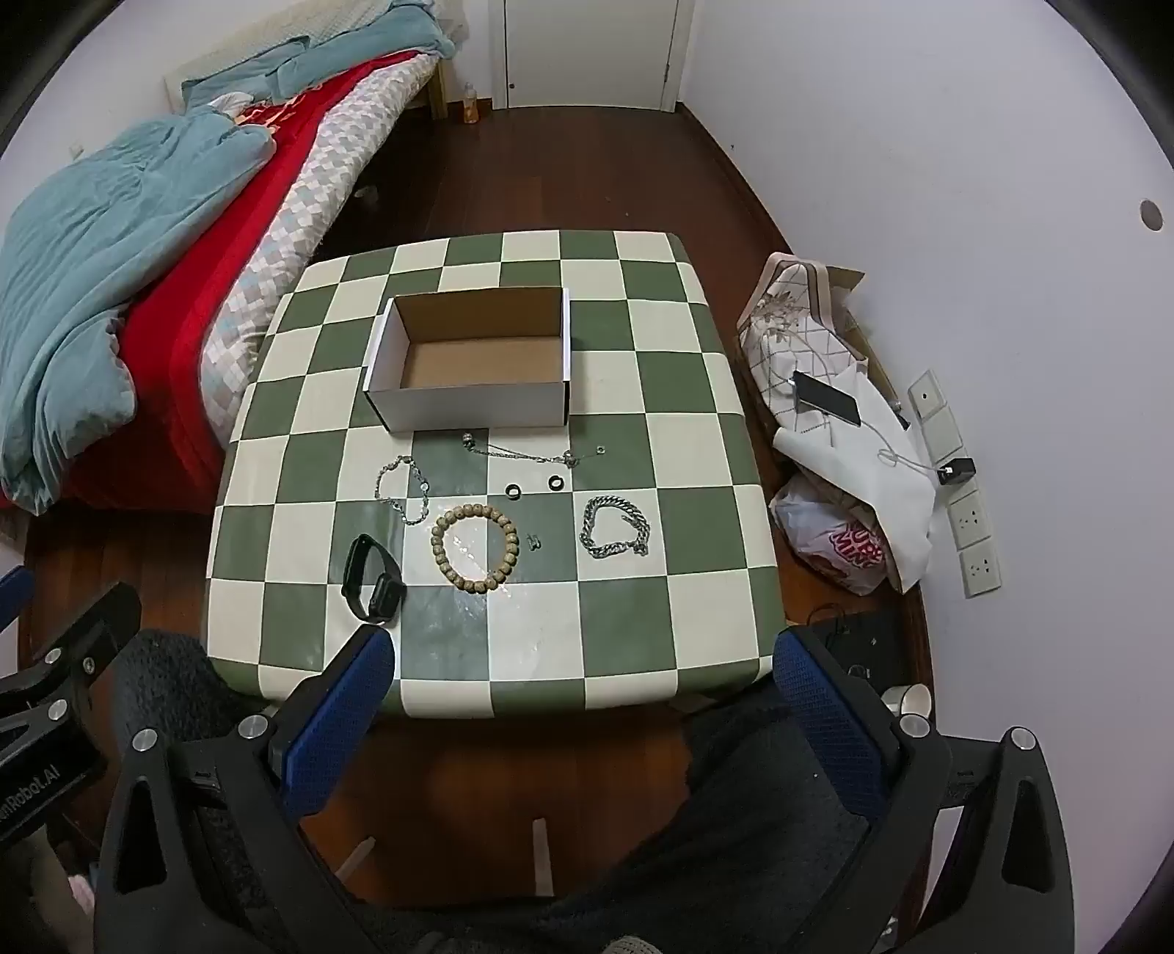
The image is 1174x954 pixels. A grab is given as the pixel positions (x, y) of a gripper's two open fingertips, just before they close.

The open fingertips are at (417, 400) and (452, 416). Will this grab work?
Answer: No

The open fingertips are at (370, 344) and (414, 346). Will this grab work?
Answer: Yes

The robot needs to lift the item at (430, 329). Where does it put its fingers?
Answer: [[367, 359], [410, 357]]

